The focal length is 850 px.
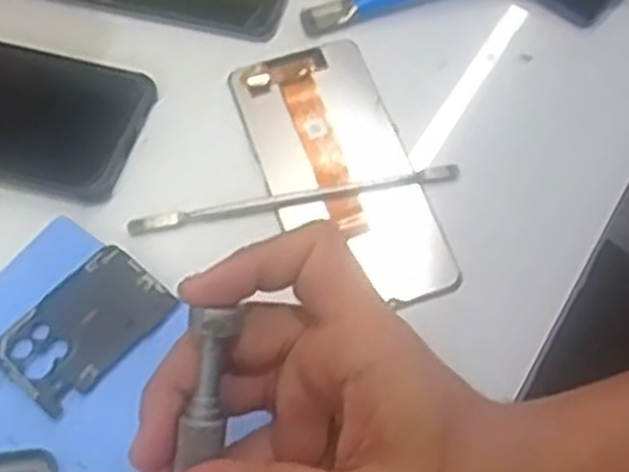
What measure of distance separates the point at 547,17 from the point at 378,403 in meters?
0.284

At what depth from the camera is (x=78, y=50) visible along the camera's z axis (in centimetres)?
47.2

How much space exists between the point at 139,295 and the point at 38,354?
0.158 ft

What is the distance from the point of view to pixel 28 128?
44.6cm

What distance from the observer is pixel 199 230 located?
16.48 inches

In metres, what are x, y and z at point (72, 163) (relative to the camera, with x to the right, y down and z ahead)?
(-0.119, -0.037, 0.441)

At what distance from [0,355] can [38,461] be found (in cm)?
5.1

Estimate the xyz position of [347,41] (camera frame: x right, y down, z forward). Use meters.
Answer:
(0.020, -0.107, 0.468)

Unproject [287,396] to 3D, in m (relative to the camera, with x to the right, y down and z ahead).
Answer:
(-0.009, 0.056, 0.304)

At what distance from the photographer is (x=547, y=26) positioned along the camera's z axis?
464mm

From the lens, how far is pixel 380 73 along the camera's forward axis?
461 mm

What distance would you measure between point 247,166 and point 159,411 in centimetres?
17.4

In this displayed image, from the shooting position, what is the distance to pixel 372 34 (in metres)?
0.469

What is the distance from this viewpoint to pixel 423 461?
27.2 centimetres

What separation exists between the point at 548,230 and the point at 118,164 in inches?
8.51

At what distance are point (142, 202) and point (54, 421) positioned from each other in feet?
0.373

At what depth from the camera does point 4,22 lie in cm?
48.2

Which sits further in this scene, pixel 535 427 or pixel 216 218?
pixel 216 218

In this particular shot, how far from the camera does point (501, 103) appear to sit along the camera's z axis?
44.4cm
